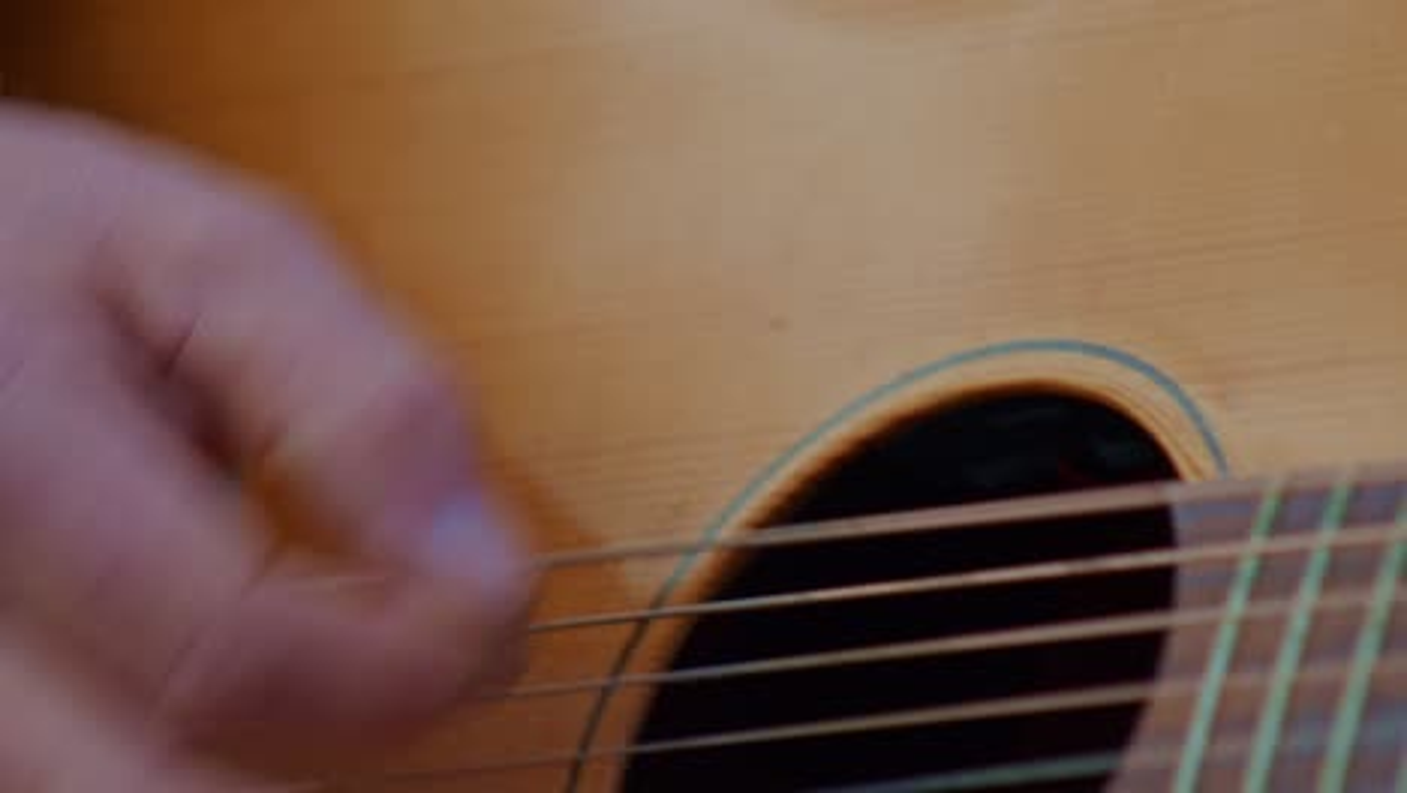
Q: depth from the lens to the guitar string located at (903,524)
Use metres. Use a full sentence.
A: From the lens, the guitar string located at (903,524) is about 0.51 m away.
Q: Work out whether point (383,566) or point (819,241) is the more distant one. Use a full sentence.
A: Between point (383,566) and point (819,241), the one lying at greater depth is point (819,241).
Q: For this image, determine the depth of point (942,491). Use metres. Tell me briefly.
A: The distance from the camera to point (942,491) is 0.58 m.
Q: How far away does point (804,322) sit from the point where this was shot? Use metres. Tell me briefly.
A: In camera coordinates, point (804,322) has a depth of 0.56 m.
